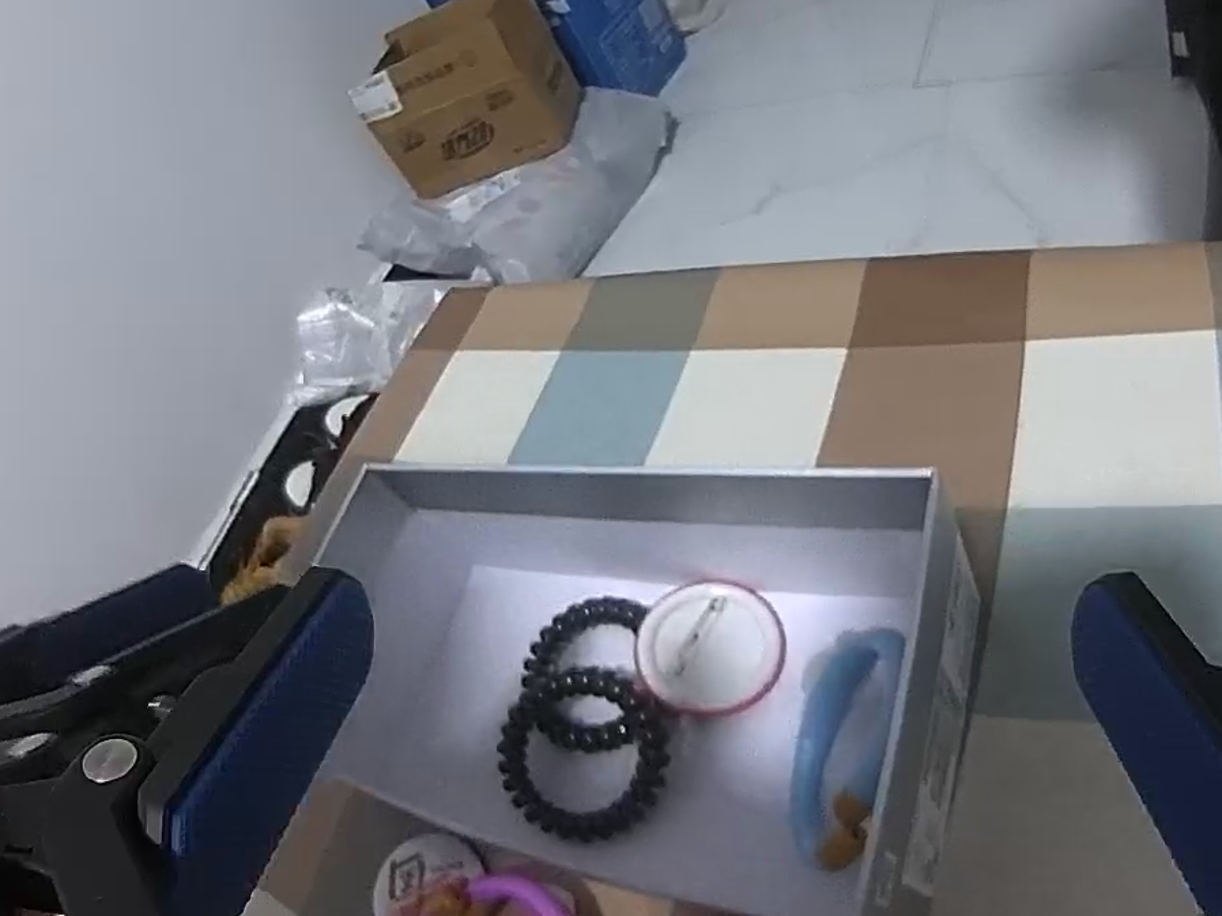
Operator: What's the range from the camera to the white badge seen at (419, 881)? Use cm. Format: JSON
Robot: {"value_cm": 19.9}
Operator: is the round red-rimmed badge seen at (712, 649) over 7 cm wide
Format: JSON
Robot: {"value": false}
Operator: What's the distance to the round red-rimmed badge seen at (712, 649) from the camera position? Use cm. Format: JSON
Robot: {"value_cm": 22.4}
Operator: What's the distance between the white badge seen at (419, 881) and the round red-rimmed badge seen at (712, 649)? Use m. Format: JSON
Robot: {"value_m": 0.118}
